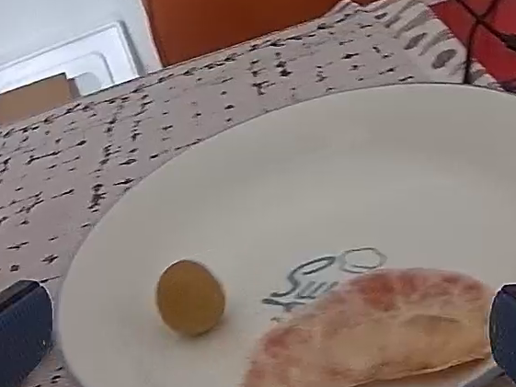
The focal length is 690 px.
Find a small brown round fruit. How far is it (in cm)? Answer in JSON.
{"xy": [190, 296], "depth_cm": 25.2}
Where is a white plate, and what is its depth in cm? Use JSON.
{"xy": [340, 161], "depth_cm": 31.6}
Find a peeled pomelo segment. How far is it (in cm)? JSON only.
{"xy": [368, 340], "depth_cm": 20.6}
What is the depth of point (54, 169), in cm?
45.6
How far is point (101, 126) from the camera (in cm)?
49.5
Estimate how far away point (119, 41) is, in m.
1.776
